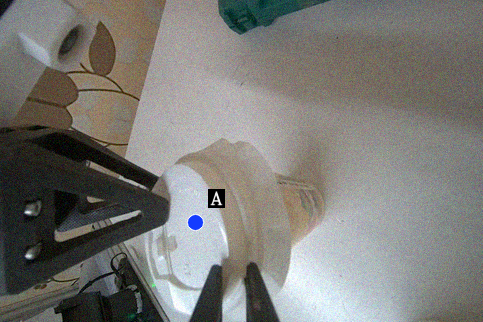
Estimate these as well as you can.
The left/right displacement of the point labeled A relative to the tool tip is 0.8 inches left.
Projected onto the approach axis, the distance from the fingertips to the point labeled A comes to 0.9 inches.
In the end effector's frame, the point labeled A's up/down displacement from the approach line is 0.4 inches up.
